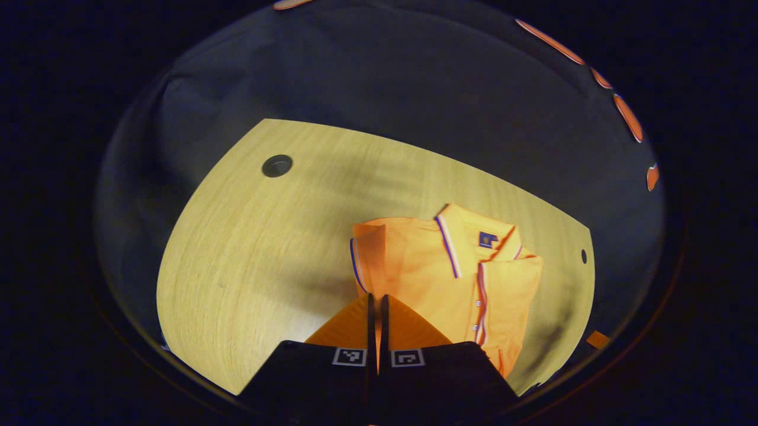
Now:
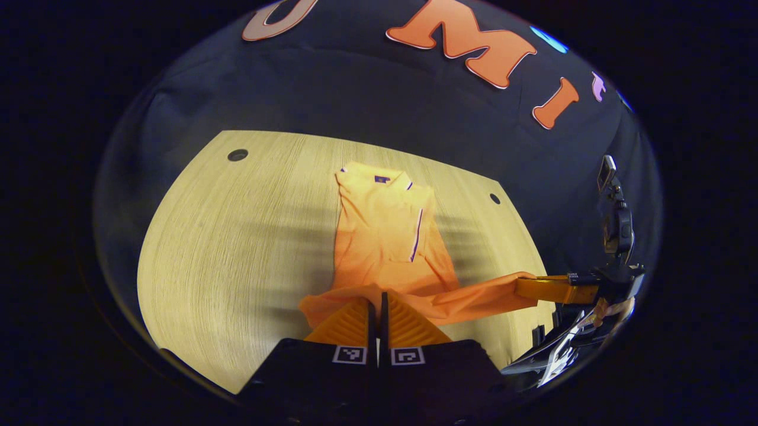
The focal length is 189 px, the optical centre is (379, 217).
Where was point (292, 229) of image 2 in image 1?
hidden
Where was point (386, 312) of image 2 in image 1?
on the gripper
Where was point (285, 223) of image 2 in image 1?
hidden
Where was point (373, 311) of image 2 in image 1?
on the gripper
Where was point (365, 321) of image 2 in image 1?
on the gripper
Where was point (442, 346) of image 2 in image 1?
on the gripper
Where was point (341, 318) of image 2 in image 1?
on the gripper
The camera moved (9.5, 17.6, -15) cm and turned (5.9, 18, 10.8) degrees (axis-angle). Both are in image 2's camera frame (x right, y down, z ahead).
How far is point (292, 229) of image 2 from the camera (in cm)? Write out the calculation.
Match in image 1: hidden, so can't triangulate
Estimated depth ≈ 26.9 cm
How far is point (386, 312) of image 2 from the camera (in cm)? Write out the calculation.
Match in image 1: it moves with the camera, so can't triangulate
Estimated depth ≈ 11.1 cm
